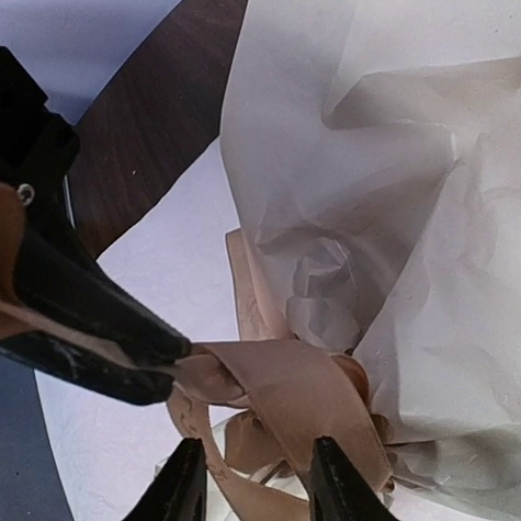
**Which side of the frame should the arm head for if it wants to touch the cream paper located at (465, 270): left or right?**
Right.

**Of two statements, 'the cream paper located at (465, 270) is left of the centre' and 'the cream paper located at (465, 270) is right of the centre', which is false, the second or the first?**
The first.

